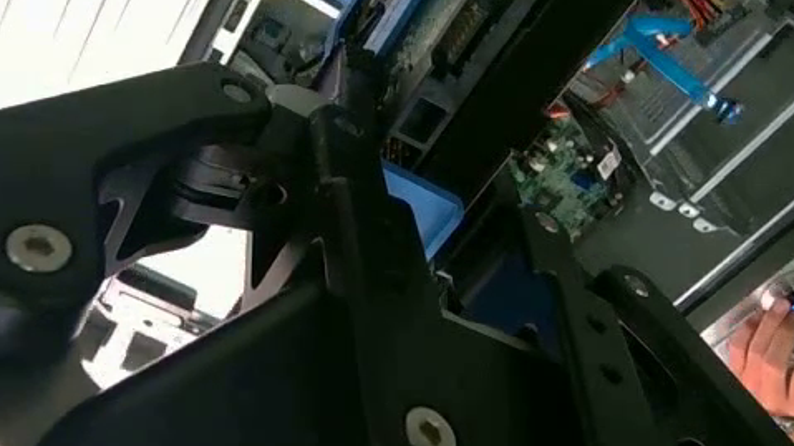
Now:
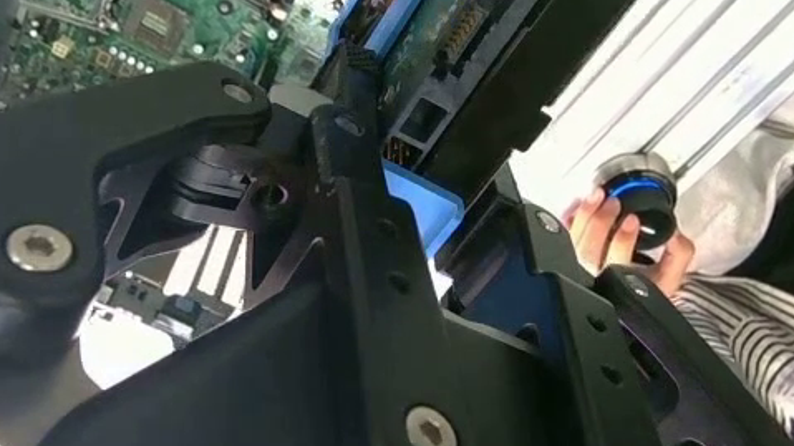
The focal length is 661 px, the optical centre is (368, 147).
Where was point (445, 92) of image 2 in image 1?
moved
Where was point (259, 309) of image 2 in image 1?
on the gripper
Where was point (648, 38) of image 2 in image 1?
out of view
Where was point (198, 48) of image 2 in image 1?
hidden
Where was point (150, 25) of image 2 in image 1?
hidden
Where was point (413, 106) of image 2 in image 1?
moved
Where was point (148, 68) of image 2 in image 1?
hidden
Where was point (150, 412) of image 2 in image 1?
on the gripper
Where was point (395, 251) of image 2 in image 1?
on the gripper
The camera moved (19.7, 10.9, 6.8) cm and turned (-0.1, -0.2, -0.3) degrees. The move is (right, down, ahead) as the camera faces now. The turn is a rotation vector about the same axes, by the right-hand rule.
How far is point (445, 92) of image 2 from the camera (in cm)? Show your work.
Same point in image 1: it moved, so can't triangulate
Depth ≈ 12.0 cm
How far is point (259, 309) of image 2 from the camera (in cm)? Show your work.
Same point in image 1: it moves with the camera, so can't triangulate
Depth ≈ 7.9 cm
